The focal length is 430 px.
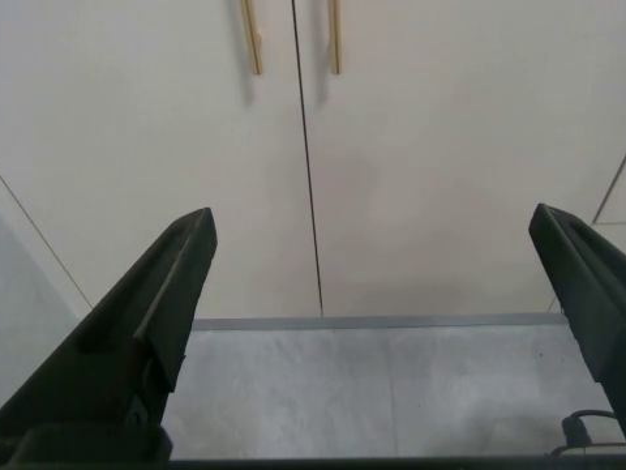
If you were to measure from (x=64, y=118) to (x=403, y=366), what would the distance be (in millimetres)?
642

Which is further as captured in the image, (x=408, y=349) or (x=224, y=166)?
(x=408, y=349)

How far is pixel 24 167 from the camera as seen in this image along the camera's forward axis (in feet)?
1.817

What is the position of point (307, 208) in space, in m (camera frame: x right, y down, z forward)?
(-0.007, -0.036, 0.585)

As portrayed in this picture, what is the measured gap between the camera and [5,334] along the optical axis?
61.8cm

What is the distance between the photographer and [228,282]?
692 millimetres

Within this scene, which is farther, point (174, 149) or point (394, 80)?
point (174, 149)

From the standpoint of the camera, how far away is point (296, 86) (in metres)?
0.471

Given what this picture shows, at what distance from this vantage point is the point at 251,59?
0.421 meters

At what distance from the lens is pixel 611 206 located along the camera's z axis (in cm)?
56.9

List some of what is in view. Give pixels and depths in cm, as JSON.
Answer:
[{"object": "cabinet doors", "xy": [307, 144], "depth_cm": 52.3}]

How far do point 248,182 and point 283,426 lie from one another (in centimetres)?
42.2

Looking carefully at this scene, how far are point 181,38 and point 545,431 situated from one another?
763 mm

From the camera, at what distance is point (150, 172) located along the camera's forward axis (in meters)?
0.554

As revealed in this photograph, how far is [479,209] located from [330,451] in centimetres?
44.8

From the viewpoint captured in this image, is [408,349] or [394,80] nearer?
[394,80]

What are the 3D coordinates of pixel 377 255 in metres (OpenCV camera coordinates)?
(0.098, 0.030, 0.643)

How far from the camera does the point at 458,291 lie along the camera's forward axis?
697 mm
